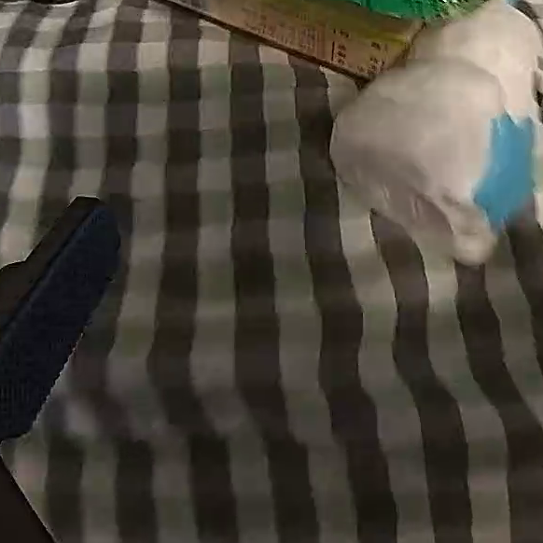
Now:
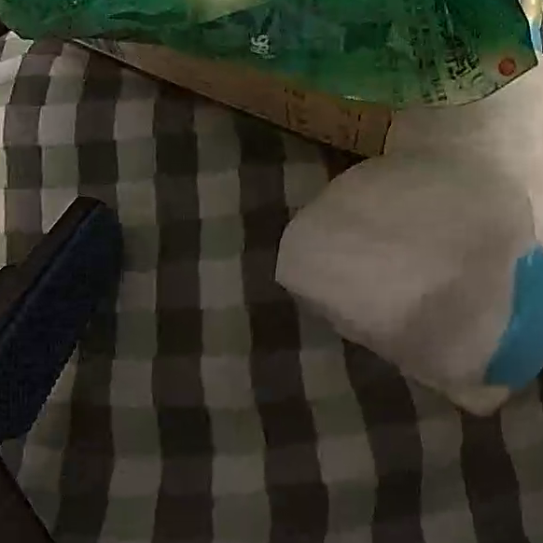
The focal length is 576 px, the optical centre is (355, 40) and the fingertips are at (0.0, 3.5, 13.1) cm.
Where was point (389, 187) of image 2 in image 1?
[412, 83]
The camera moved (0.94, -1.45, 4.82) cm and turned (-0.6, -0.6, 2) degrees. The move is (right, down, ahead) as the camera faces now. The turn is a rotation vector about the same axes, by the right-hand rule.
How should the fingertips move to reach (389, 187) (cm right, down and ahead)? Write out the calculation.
Same point in image 1: (412, 83)
Lens distortion: small
With the camera's turn undone = (412, 83) rotated by (0.6, 0.6, -2) degrees = (419, 75)
Disparity in y = 75 - 187 = -112 px
Pixels from centre = 75 - 40 = 35 px
Depth = (focal length * move down - pixels from centre * move ahead) / disparity = (576 * (-1.45) - 35 * 4.82) / (-112) = (-835.2 - 168.7) / (-112) = -1003.9 / (-112) = 9.0 cm
Right of the camera = (x - centre x) * depth / focal length = (389 - 355) * 9.0 / 576 = 0.5 cm
Down from the camera = (y - centre y) * depth / focal length = (187 - 40) * 9.0 / 576 = 2.3 cm
Offset = (right, down, depth) - fingertips = (0.5, 2.3, 9.0) - (0.0, 3.5, 13.1) = (0.5, -1.2, -4.1) cm
Between the fingers? no
